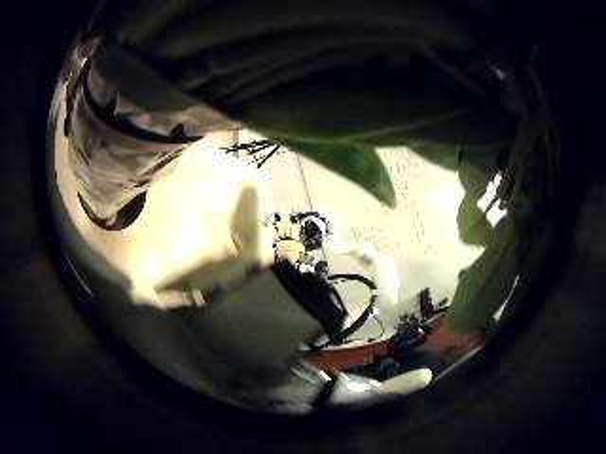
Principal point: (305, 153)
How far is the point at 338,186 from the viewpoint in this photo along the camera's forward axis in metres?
1.134

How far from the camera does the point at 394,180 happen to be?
0.983 meters

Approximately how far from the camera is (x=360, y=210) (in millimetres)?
1003

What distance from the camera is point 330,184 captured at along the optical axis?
1163 millimetres

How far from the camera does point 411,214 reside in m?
0.846

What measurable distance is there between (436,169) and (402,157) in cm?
30.6

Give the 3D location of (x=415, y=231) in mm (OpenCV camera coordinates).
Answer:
(803, 569, 790)

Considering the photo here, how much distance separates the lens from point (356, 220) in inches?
38.87

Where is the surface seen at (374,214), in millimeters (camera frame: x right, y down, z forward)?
(513, 456, 956)

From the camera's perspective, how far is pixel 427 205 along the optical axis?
82.0 centimetres

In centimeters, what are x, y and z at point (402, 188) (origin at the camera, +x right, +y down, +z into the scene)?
(73.7, 26.4, 94.3)

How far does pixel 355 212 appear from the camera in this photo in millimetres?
1014

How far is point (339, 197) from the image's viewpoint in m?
1.097
